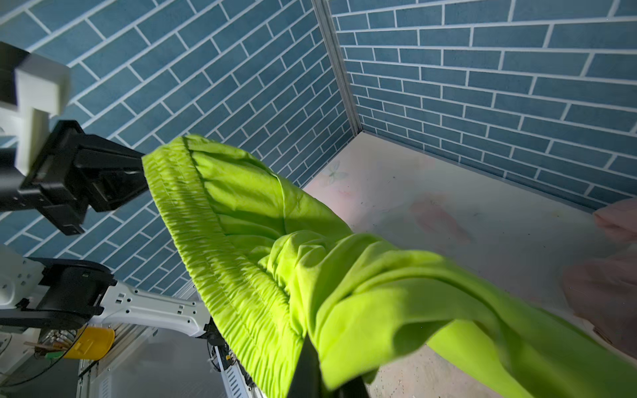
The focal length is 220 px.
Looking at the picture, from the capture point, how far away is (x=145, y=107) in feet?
1.78

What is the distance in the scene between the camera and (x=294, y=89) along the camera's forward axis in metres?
0.75

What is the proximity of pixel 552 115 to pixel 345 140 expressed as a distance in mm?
659

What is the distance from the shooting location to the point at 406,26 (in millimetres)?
548

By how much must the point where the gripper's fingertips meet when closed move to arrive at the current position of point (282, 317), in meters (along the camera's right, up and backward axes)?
(-0.026, -0.016, -0.050)

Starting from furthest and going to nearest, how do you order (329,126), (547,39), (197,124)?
(329,126)
(197,124)
(547,39)

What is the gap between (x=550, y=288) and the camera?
0.45 metres

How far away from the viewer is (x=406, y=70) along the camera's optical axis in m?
0.63

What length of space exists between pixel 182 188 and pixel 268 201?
0.08 metres

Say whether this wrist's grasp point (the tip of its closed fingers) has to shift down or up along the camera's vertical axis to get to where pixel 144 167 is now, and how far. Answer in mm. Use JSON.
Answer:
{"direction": "up", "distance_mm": 86}

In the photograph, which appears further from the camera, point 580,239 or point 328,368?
point 580,239

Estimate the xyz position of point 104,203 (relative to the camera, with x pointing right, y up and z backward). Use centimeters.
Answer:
(-22.7, 0.2, -23.1)

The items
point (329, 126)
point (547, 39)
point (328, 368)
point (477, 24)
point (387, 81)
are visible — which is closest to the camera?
point (328, 368)

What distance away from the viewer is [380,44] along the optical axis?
2.083ft

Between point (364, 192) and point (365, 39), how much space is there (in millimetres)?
429

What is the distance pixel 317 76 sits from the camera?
0.79m

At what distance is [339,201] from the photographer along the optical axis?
0.78 metres

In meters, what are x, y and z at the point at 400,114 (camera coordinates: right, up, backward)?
(0.259, 0.291, -0.762)

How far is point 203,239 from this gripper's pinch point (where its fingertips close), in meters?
0.14

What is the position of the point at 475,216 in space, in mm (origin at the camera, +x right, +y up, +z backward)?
(394, -25, -586)

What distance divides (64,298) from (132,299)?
0.284 feet

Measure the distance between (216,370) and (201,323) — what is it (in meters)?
0.20

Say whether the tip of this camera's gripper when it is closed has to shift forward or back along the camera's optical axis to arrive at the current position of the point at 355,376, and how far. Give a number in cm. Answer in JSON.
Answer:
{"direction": "back", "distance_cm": 2.9}

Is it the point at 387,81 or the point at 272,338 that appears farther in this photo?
the point at 387,81

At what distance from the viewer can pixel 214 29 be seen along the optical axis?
0.56 m

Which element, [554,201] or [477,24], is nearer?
[477,24]

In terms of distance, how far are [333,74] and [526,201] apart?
0.69 m
